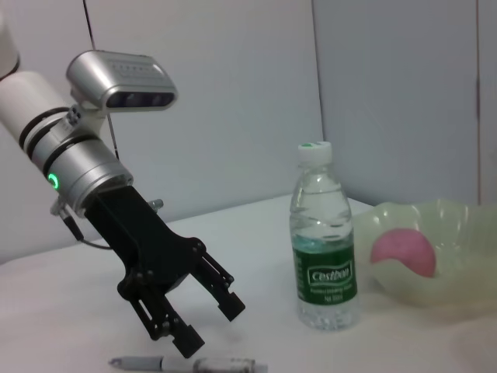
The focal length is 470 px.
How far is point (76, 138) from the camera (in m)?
0.403
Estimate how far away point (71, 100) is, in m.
0.768
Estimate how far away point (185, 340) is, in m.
0.367
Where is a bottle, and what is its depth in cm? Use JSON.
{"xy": [321, 232], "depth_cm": 42.4}
